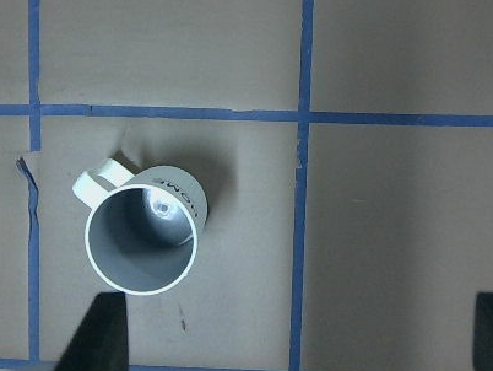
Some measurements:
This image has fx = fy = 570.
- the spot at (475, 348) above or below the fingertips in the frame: below
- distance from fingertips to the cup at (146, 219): 38 cm
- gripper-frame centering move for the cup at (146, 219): 11 cm left, then 9 cm down
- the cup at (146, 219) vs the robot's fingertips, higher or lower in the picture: higher
